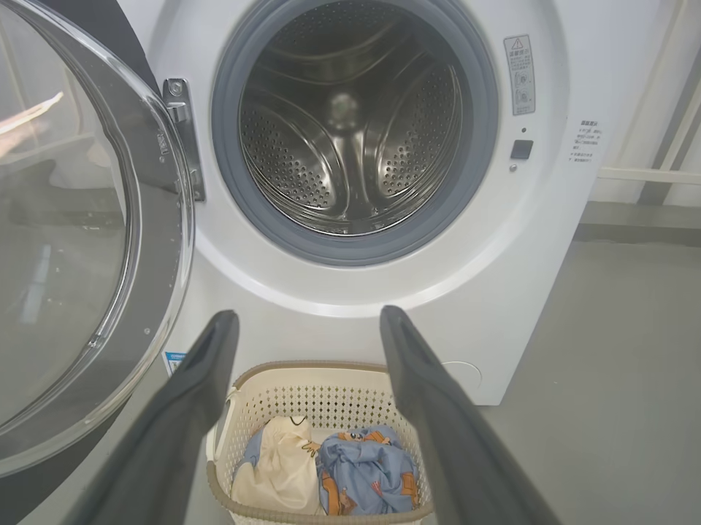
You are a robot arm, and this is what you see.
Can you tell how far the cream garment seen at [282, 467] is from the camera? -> 0.469 m
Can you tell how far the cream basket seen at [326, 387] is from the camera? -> 0.578 m
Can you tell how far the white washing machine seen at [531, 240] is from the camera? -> 0.489 m
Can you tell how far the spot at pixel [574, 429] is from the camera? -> 0.651 m
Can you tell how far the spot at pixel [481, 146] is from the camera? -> 0.439 m
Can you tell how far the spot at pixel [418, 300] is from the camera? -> 0.537 m
